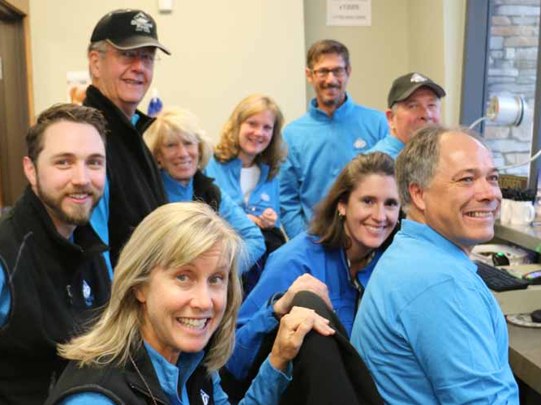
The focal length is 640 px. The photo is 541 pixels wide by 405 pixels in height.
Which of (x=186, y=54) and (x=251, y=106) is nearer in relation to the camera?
(x=251, y=106)

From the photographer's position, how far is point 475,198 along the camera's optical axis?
1531mm

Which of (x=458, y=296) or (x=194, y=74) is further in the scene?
(x=194, y=74)

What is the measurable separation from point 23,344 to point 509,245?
7.69 feet

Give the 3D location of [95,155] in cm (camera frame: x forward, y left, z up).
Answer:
(167, 46, 12)

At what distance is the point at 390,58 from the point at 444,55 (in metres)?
0.81

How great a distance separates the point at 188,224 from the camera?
118 centimetres

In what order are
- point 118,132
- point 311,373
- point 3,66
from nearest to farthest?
1. point 311,373
2. point 118,132
3. point 3,66

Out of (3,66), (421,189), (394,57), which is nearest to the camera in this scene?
(421,189)

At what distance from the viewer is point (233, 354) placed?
1614 mm

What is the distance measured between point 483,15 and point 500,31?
144 mm

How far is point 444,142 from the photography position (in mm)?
1590

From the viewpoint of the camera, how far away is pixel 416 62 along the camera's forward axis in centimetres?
445

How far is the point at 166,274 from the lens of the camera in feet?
3.86

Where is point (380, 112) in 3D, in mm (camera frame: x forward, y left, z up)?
(3438, -595, 483)

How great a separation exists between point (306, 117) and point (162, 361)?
237 cm

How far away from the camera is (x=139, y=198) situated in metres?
2.00

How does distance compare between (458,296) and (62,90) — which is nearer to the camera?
(458,296)

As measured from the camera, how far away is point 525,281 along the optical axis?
2.38m

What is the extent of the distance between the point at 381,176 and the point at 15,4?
8.64 feet

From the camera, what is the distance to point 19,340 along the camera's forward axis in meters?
1.35

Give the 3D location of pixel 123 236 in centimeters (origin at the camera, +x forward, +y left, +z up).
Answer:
(198, 46, -11)

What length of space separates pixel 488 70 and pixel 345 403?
3185 mm
